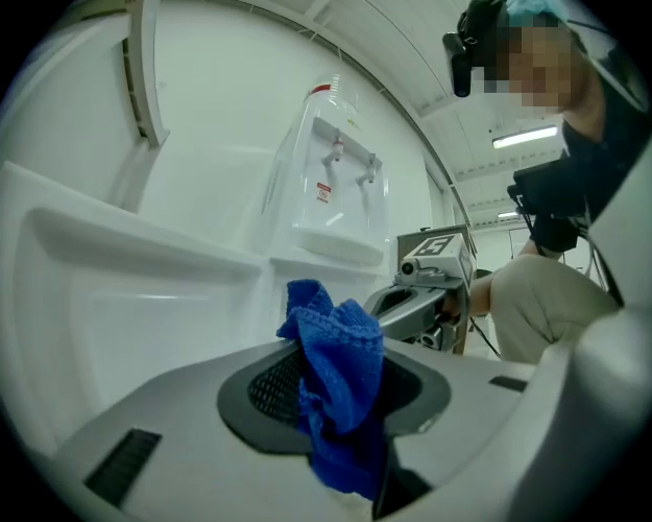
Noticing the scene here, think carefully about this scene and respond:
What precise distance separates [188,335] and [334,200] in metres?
0.351

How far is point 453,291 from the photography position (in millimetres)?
154

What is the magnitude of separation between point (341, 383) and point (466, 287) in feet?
0.603

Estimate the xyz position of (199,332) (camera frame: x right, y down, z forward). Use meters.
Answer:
(-0.156, 0.089, 0.155)

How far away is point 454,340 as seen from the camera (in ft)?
0.585

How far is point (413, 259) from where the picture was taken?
0.692 ft

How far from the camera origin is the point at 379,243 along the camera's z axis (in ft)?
1.286

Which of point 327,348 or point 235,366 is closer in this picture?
point 235,366

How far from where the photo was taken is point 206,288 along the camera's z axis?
16.7 centimetres

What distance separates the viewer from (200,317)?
158mm

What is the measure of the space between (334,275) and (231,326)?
0.680ft

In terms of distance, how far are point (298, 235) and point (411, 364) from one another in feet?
0.736

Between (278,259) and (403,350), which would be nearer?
(403,350)

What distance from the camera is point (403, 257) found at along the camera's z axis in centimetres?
101.4

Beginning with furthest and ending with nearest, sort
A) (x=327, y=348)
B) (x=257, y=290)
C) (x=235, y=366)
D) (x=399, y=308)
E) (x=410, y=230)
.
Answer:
(x=410, y=230) > (x=257, y=290) > (x=399, y=308) > (x=327, y=348) > (x=235, y=366)

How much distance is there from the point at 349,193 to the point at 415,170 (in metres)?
1.654

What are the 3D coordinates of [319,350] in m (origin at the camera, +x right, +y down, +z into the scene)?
(-0.004, 0.052, 0.085)

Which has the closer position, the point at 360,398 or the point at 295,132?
the point at 360,398

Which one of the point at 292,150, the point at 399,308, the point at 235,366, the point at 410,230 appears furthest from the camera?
the point at 410,230

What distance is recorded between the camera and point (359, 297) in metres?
0.392

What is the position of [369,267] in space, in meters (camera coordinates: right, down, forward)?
(0.098, 0.015, 0.345)

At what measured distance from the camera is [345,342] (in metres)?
0.078

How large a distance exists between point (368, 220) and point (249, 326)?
0.356 metres
